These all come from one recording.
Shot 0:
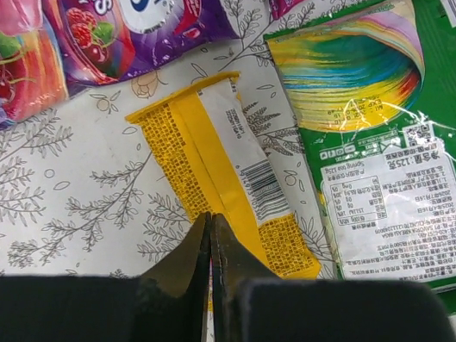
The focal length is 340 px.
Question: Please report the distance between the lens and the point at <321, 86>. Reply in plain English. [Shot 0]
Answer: The picture puts the point at <321, 86> at a depth of 0.17 metres.

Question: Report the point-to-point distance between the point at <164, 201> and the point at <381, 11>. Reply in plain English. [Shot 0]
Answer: The distance separating the point at <164, 201> and the point at <381, 11> is roughly 0.15 metres.

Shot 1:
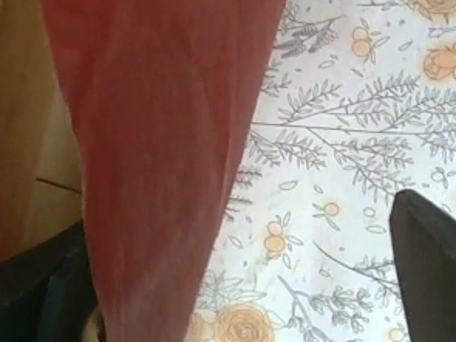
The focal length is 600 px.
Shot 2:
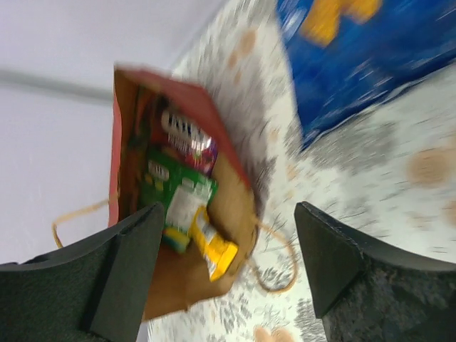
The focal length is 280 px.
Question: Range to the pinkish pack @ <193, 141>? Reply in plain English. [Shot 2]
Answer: From the lens, the pinkish pack @ <193, 141> is about 0.46 metres away.

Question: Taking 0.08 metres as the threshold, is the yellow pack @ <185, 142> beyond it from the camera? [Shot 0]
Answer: Yes.

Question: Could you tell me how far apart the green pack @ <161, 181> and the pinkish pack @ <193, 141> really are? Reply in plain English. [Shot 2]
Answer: Taking depth into account, the green pack @ <161, 181> and the pinkish pack @ <193, 141> are 0.09 metres apart.

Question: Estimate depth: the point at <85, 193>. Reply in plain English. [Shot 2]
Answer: The distance from the camera to the point at <85, 193> is 0.73 metres.

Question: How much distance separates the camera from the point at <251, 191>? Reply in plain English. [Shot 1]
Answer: The estimated depth of the point at <251, 191> from the camera is 0.37 metres.

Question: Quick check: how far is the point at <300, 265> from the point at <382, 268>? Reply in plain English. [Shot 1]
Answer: The actual distance between the point at <300, 265> and the point at <382, 268> is close to 0.05 metres.

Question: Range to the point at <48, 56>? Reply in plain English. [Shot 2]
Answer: By my estimate, the point at <48, 56> is 0.62 metres from the camera.

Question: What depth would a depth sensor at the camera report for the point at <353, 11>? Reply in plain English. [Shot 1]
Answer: From the lens, the point at <353, 11> is about 0.32 metres away.

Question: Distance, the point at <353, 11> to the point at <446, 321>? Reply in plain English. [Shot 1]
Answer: From the point at <353, 11> to the point at <446, 321> it is 0.25 metres.

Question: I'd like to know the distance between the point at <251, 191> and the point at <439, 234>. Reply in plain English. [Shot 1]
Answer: The vector from the point at <251, 191> to the point at <439, 234> has a length of 0.26 metres.

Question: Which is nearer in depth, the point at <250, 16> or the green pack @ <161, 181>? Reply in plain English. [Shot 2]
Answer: Between the point at <250, 16> and the green pack @ <161, 181>, the one more in the foreground is the point at <250, 16>.

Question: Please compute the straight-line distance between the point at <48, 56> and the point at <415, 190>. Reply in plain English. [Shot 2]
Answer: The point at <48, 56> and the point at <415, 190> are 0.74 metres apart.

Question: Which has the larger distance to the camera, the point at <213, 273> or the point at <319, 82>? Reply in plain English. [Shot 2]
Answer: As for the point at <213, 273> and the point at <319, 82>, the farther away is the point at <213, 273>.

